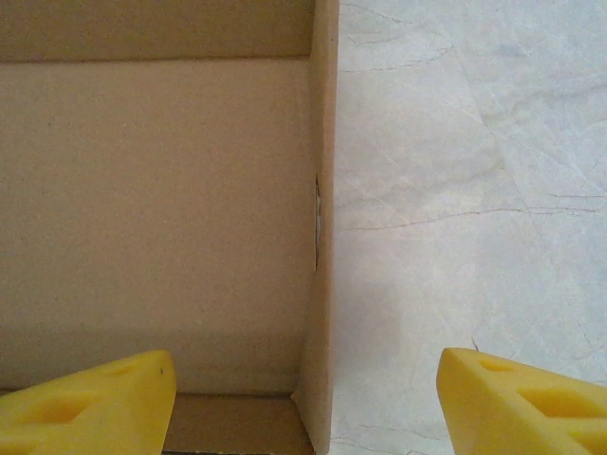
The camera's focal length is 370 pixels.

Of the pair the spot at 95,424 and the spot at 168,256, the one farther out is the spot at 168,256.
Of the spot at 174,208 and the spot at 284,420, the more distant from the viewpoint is the spot at 174,208.
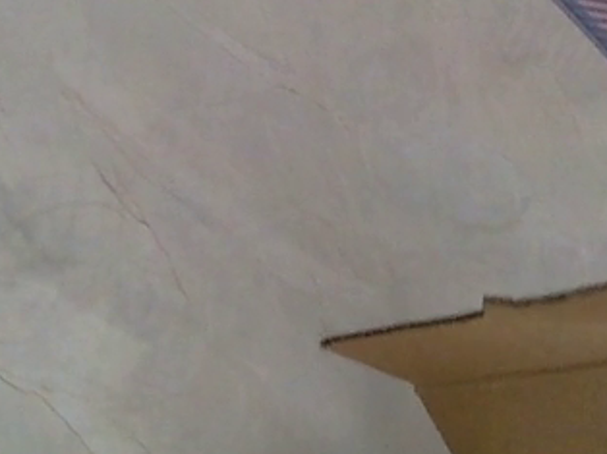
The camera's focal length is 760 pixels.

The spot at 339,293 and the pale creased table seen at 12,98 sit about 14 centimetres from each other.
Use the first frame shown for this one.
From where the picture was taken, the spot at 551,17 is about 17 centimetres away.
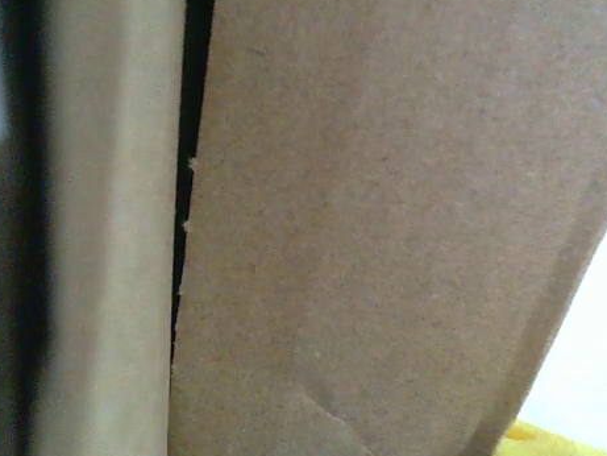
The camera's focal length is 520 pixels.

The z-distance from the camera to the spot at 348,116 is 5 centimetres.
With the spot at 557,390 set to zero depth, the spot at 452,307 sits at -19 centimetres.
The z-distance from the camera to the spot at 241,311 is 6 centimetres.
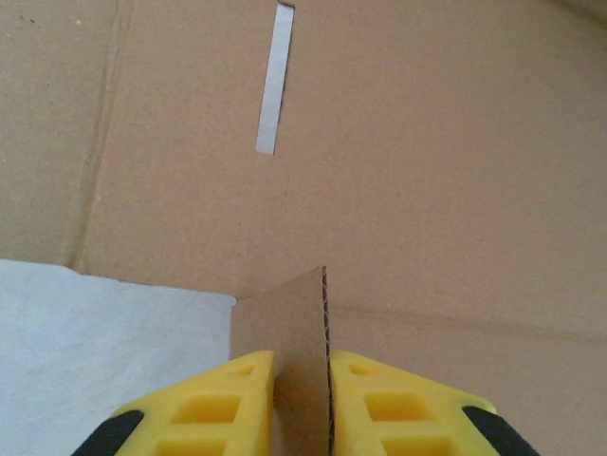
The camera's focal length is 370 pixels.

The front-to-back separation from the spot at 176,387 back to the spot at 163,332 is 18 centimetres.
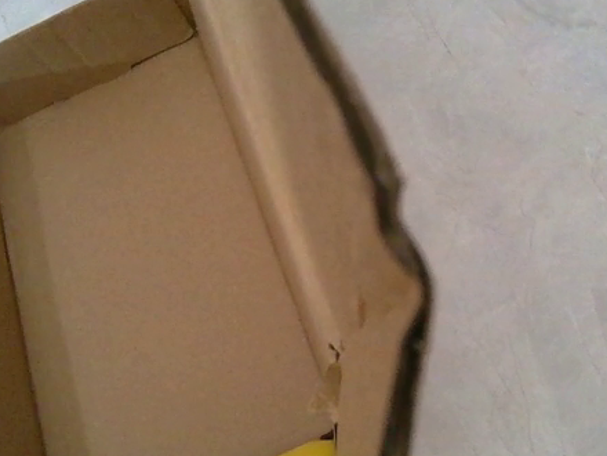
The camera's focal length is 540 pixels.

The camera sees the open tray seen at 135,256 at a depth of 32 centimetres.
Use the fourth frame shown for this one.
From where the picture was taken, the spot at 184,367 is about 24 centimetres away.
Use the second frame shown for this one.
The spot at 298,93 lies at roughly 28 centimetres from the camera.
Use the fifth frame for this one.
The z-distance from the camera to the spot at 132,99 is 36 centimetres.
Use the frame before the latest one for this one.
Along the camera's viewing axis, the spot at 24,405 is 24 centimetres out.
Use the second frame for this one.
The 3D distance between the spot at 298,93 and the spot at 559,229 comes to 18 centimetres.
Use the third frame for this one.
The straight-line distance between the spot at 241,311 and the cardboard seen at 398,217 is 2 centimetres.
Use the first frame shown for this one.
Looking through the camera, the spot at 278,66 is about 18 centimetres away.
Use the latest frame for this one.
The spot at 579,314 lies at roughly 26 centimetres from the camera.
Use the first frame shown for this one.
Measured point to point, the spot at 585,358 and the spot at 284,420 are 14 centimetres apart.
